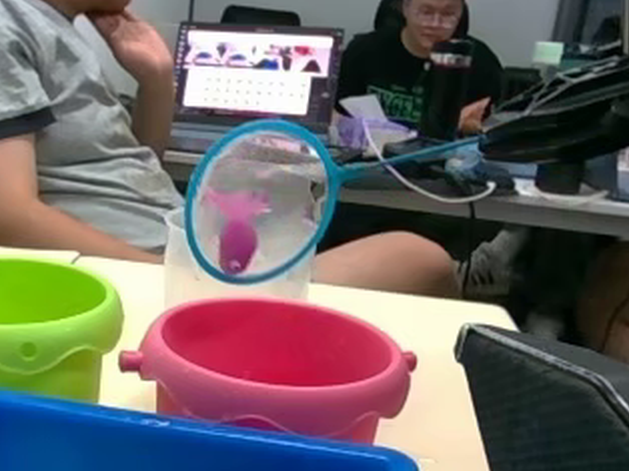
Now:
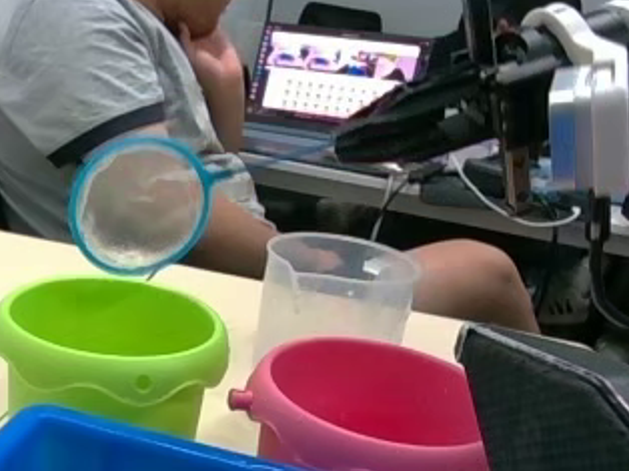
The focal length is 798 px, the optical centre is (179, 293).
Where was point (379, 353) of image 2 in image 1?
[272, 309]
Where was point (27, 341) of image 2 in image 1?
out of view
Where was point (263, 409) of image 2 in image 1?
[153, 368]
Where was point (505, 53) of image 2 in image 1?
moved
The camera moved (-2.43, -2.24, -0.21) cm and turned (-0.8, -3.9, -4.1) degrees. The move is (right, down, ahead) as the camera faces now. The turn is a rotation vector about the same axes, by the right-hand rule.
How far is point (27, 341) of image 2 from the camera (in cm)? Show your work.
Same point in image 1: out of view, so can't triangulate
Depth by eye ≈ 37.0 cm
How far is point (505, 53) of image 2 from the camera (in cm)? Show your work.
Same point in image 1: it moved, so can't triangulate
Depth by eye ≈ 35.9 cm
